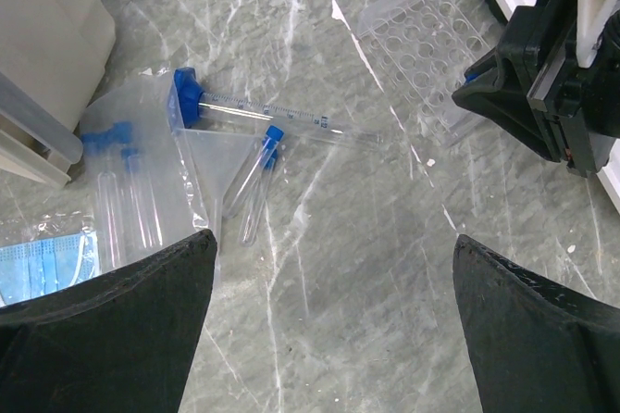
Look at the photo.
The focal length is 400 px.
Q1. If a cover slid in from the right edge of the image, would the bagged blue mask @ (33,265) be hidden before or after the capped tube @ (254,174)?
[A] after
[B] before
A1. A

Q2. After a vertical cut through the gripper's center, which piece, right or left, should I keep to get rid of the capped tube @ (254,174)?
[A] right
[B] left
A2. A

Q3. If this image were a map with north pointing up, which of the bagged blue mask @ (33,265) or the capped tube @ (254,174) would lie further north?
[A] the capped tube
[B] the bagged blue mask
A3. A

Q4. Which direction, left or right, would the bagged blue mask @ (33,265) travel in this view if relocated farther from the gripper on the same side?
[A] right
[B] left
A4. B

